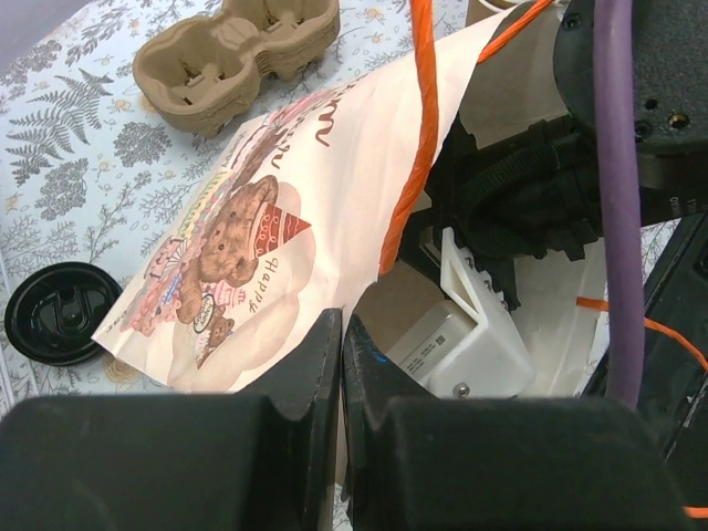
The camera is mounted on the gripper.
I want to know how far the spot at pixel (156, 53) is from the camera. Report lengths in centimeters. 41.7 cm
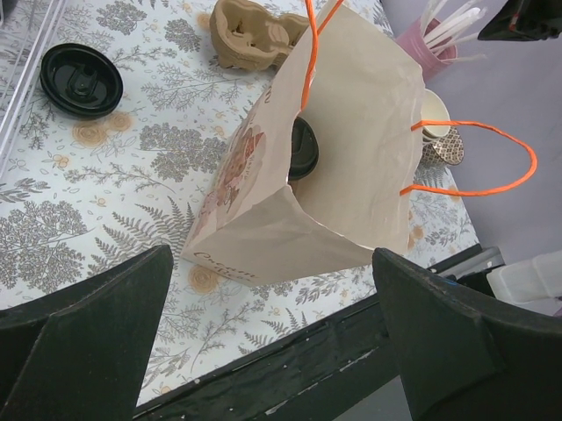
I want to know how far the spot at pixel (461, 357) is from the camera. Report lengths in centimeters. 7.8 cm
